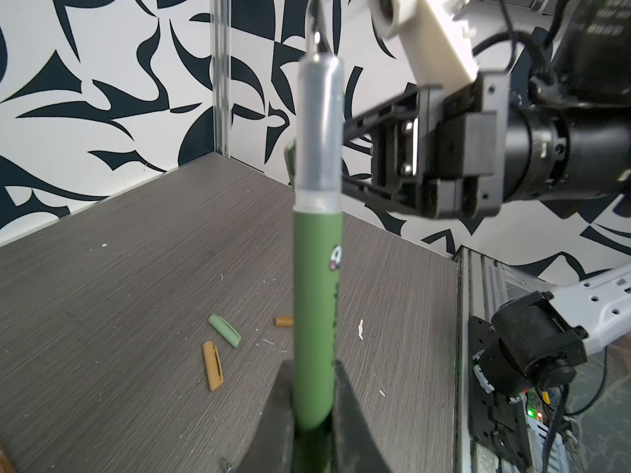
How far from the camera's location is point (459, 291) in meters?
0.56

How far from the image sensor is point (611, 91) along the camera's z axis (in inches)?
5.42

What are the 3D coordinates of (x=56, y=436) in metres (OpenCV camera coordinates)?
(-0.264, 0.190, 0.271)

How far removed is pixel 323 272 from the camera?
62mm

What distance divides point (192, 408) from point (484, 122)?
37.8 cm

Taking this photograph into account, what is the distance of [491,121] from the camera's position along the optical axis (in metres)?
0.13

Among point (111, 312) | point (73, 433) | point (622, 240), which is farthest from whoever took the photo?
point (622, 240)

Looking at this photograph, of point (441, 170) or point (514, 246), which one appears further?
point (514, 246)

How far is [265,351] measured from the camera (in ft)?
1.25

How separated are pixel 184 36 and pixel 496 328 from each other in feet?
2.63

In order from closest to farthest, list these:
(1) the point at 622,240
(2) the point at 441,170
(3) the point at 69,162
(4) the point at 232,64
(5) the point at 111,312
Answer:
(2) the point at 441,170, (5) the point at 111,312, (3) the point at 69,162, (1) the point at 622,240, (4) the point at 232,64

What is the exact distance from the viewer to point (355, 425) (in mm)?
68

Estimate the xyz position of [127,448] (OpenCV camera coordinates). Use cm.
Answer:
(-19.4, 20.4, 27.6)

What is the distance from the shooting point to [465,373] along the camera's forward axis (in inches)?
16.27

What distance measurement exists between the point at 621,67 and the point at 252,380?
0.41 m

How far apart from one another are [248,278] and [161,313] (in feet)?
0.45

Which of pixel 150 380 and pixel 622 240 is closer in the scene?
pixel 150 380

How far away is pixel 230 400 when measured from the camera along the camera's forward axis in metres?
0.33

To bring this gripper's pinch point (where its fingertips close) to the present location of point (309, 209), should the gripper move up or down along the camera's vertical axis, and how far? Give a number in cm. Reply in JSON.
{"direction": "up", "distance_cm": 5.3}

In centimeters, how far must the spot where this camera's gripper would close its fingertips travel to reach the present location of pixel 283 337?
32.1

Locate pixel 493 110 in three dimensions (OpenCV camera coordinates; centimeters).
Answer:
(8.4, -5.6, 12.6)

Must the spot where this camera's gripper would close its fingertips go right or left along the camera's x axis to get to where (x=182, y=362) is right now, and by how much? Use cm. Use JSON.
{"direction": "left", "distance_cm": 17.0}

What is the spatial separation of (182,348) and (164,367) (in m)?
0.03

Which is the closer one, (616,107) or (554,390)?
(616,107)

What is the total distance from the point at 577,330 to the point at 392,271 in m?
0.28

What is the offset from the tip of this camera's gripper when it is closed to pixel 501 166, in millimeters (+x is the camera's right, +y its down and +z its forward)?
(94, -80, 35)

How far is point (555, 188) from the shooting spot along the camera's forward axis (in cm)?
16.4
